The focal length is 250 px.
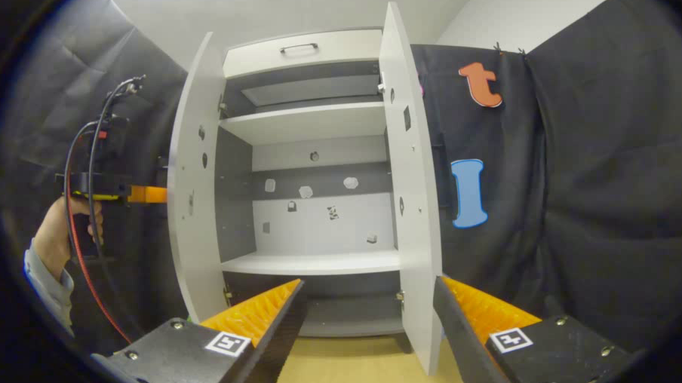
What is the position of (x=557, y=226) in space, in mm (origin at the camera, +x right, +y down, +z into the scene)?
(921, 189, 722)

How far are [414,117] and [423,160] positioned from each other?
0.077 metres

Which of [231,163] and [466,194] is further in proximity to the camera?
[466,194]

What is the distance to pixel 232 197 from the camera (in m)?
0.689

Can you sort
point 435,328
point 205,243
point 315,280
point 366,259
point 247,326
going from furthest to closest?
point 315,280
point 366,259
point 205,243
point 435,328
point 247,326

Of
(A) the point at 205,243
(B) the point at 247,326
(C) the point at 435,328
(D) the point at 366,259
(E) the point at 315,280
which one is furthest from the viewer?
(E) the point at 315,280

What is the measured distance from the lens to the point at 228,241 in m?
0.628

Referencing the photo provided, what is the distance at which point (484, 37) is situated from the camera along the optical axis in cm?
113.0

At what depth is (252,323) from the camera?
94 mm

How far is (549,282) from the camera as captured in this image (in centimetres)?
74.1

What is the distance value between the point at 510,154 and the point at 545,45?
69.9 cm

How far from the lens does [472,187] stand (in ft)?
2.837

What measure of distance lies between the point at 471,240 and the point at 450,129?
0.535 meters

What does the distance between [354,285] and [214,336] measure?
83.3cm

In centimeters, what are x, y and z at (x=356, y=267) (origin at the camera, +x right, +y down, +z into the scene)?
(3.4, 20.7, 55.4)

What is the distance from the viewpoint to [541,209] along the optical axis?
2.592 ft

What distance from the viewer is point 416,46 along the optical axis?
91.6 cm

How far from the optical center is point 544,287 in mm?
768

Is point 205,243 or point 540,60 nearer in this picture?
point 205,243

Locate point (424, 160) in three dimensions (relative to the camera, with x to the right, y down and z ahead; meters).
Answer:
(0.110, -0.046, 0.304)

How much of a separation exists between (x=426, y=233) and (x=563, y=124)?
0.966m

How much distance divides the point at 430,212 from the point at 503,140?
83.3cm
